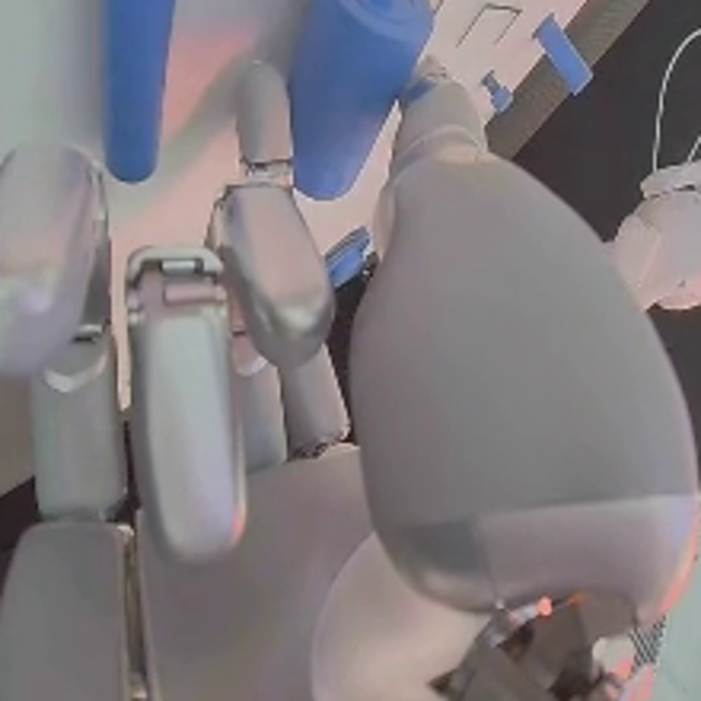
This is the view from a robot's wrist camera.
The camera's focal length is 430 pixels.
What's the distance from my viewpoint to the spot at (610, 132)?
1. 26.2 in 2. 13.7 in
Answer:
1.
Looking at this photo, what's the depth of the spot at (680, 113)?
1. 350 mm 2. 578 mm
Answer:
2.
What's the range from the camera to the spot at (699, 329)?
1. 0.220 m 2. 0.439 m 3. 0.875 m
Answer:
3.
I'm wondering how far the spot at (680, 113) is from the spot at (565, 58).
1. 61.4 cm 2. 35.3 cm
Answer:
1.
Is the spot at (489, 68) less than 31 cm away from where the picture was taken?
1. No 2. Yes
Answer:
2.
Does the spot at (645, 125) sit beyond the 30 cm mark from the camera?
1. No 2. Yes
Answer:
2.
